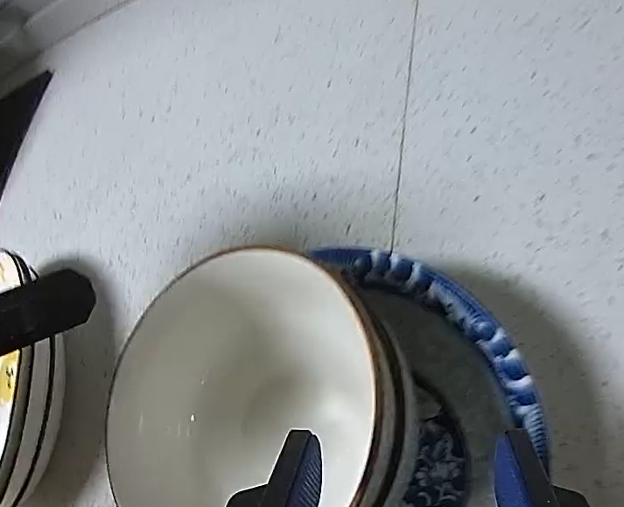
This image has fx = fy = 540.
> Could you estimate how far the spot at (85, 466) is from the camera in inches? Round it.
12 inches
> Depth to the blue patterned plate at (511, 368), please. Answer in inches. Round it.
6 inches
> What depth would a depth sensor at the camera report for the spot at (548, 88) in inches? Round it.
10 inches
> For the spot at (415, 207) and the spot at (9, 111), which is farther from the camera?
the spot at (9, 111)
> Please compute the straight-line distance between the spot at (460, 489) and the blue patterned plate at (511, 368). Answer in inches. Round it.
2 inches
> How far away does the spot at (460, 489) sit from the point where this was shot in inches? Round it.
7 inches
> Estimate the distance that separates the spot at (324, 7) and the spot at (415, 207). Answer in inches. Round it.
8 inches
